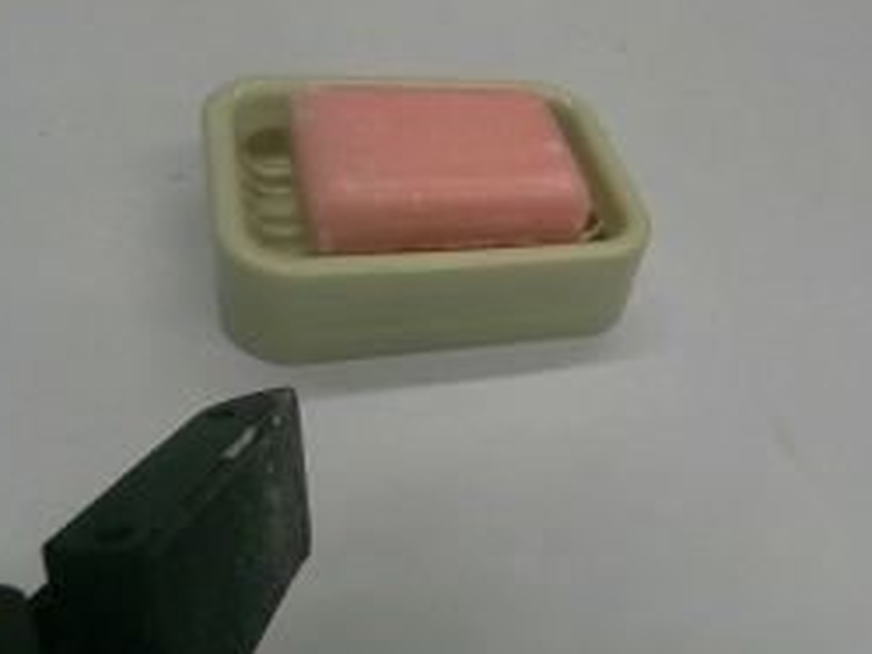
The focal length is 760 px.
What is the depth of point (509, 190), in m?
0.20
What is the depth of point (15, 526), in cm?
16.7
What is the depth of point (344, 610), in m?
0.17
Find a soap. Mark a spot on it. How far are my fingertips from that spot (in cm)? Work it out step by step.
Where the fingertips would meet: pixel (594, 439), depth ≈ 11.4 cm
Soap: pixel (436, 166), depth ≈ 20.0 cm
Ahead = object depth − fingertip depth = 20.0 − 11.4 = 8.6 cm
Right of the fingertips ≈ -3.4 cm
Down from the fingertips ≈ -6.6 cm
Straight-line distance = √(ahead² + right² + down²) = √(8.6² + (-3.4)² + (-6.6)²) = 11.4 cm
